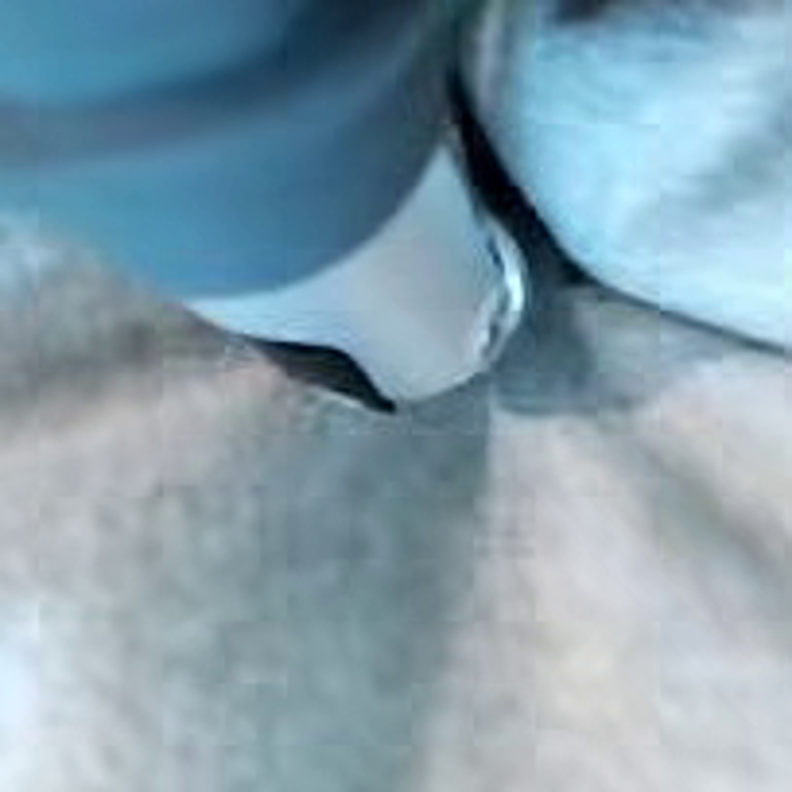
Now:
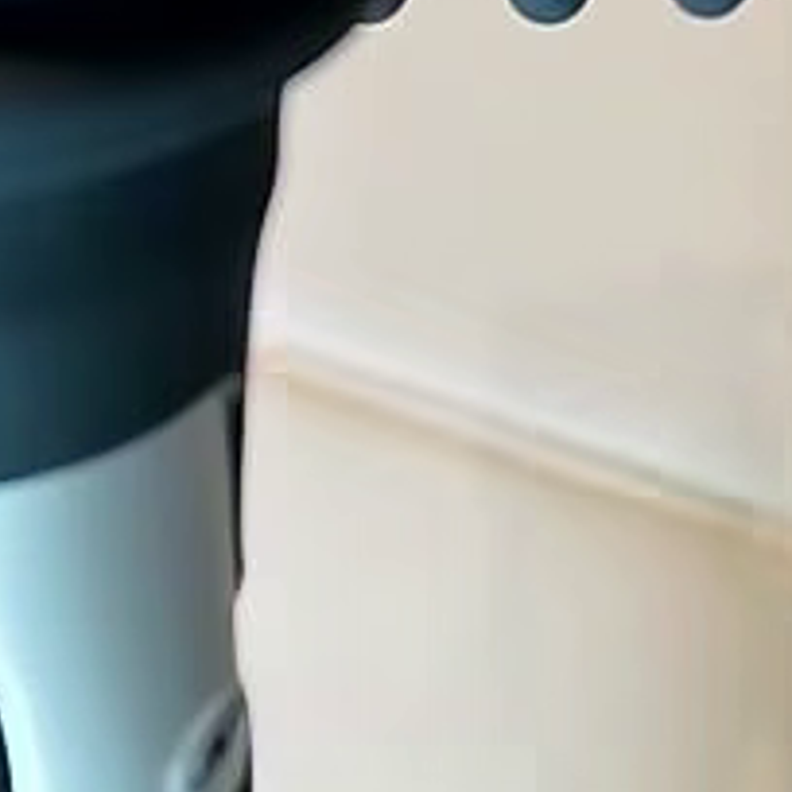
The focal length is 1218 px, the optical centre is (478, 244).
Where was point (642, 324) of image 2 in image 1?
out of view
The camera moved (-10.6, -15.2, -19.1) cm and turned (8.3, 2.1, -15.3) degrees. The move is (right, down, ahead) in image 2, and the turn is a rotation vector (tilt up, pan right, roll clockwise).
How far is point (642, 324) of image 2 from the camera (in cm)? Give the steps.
In image 1: out of view, so can't triangulate
Estimated depth ≈ 33.9 cm
